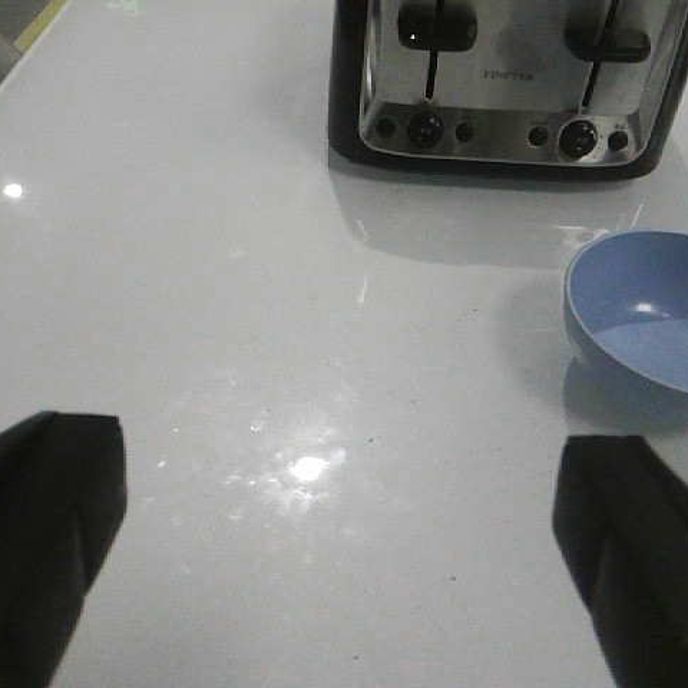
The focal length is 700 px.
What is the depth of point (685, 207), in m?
0.562
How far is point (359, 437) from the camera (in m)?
0.398
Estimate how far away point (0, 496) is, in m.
0.085
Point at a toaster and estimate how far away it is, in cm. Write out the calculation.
Pixel: (558, 89)
Opposite edges: (330, 89), (681, 89)
Size in pixels = 681 - 330 = 351 px
Actual size ≈ 25.6 cm
Depth = focal length × actual size / size in pixels = 700 × 25.6 / 351 = 51.1 cm
